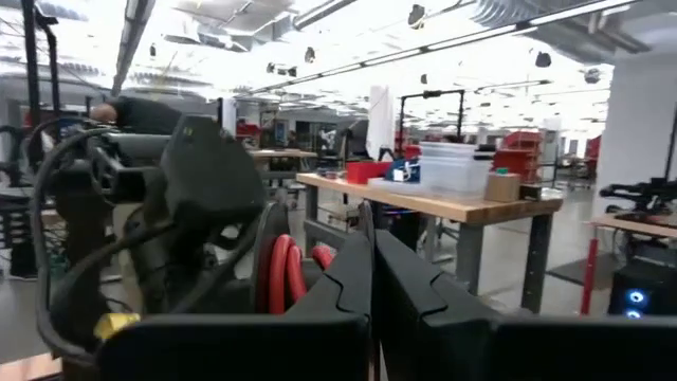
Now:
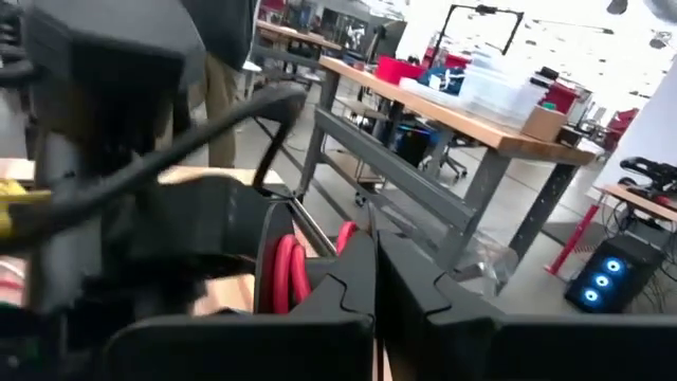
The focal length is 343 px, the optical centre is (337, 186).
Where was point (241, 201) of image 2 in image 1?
moved
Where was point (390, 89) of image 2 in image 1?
[361, 190]
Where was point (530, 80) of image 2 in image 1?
[473, 158]
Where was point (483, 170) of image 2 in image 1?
[464, 243]
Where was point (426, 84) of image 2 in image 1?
[391, 178]
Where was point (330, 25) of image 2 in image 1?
[304, 135]
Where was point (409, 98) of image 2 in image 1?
[379, 195]
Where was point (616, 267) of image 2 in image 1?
[639, 297]
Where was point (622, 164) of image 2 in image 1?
[601, 194]
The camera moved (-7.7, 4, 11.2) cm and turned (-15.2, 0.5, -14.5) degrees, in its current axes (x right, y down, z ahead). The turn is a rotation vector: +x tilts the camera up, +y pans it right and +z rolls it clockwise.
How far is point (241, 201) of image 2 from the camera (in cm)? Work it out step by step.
Same point in image 1: it moved, so can't triangulate
Estimated depth ≈ 14.2 cm
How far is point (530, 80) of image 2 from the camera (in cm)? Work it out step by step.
Same point in image 1: (473, 158)
Lens distortion: small
Without the rotation = (473, 158) rotated by (15.2, -0.5, 14.5) degrees = (490, 101)
Parallax in x = 490 - 530 = -40 px
Pixels from centre = 490 - 337 = 153 px
Depth = (focal length · move right - pixels from centre · move ahead) / parallax = (343 · (-7.7) - 153 · 11.2) / (-40) = (-2641.1 - 1713.6) / (-40) = -4354.7 / (-40) = 108.9 cm
